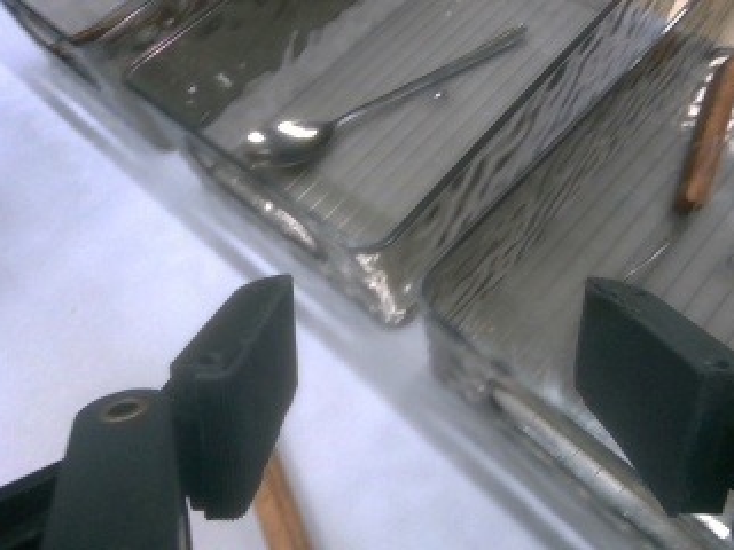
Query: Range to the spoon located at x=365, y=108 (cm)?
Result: That's 29.4 cm.
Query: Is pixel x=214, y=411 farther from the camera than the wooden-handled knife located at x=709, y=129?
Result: no
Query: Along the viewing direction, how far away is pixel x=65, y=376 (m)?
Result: Somewhere near 0.247 m.
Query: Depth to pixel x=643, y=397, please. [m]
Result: Close to 0.077 m.
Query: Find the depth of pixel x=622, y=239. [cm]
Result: 23.3 cm from the camera.
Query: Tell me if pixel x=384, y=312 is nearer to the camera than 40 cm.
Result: yes
